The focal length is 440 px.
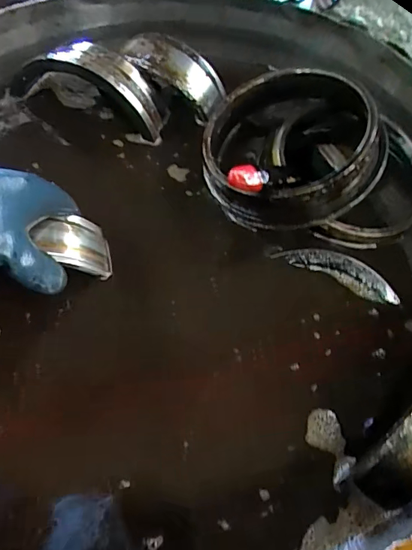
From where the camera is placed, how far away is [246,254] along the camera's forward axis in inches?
16.39

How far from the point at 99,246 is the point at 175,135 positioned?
16.1cm

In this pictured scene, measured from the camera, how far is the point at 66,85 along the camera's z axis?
1.665ft

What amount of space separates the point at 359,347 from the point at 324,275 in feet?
0.23

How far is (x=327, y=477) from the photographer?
1.037 feet

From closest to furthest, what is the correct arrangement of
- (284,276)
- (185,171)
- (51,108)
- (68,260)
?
(68,260), (284,276), (185,171), (51,108)

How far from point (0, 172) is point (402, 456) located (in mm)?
353

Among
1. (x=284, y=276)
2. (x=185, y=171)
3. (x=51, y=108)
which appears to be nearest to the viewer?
(x=284, y=276)

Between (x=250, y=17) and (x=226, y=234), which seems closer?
(x=226, y=234)

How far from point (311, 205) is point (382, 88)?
0.605ft

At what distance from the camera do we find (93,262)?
0.38 meters

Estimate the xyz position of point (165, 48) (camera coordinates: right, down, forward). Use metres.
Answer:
(-0.042, -0.235, 0.456)

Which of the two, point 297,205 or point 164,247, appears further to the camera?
point 164,247

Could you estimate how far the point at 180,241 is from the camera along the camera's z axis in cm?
43.4

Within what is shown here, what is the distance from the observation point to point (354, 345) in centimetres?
37.0

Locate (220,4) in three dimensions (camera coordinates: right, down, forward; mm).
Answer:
(15, -295, 479)

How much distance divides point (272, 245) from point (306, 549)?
0.796 feet

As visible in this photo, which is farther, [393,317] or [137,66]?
[137,66]

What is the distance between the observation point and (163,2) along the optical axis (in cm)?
49.2

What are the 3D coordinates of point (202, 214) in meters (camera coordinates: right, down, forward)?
(-0.003, -0.060, 0.440)

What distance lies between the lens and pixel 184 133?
1.548 ft

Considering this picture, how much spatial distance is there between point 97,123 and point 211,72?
139 millimetres

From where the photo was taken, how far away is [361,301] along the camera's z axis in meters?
0.39
